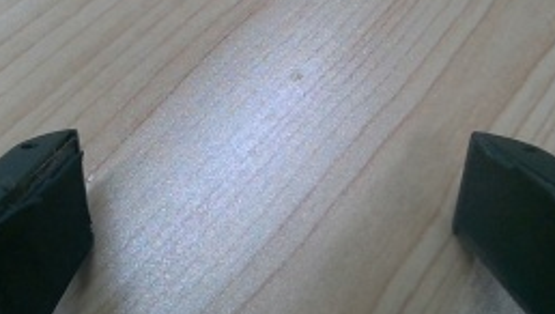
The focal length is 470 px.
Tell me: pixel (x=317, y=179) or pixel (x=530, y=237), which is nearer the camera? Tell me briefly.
Pixel (x=530, y=237) is in front.
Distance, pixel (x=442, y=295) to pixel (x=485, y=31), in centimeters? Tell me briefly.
About 7.4 cm apart.
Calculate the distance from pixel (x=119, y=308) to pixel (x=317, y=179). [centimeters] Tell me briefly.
It's about 5.1 cm.
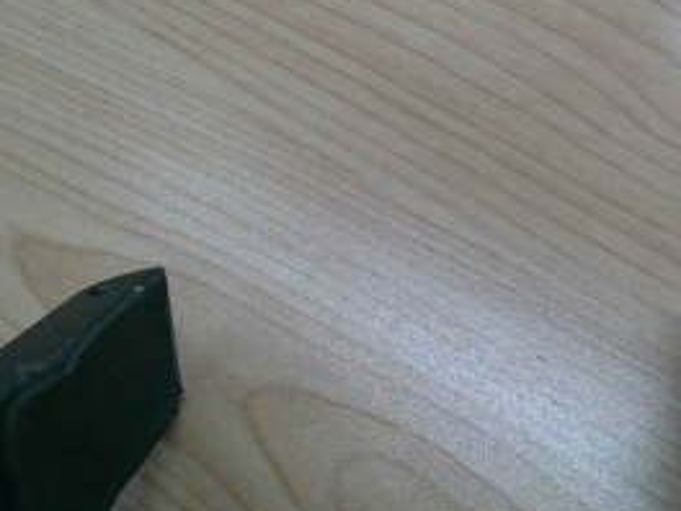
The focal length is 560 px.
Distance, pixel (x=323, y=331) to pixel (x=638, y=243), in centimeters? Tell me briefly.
About 6.3 cm apart.
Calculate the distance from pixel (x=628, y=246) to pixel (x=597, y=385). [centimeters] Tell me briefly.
It's about 2.9 cm.
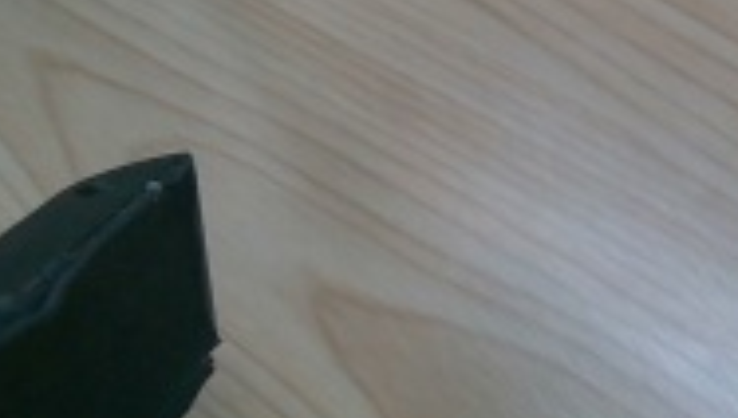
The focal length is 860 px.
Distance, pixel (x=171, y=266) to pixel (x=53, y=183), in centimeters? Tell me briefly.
About 8.1 cm apart.
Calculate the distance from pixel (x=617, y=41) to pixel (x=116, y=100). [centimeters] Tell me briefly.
It's about 8.7 cm.
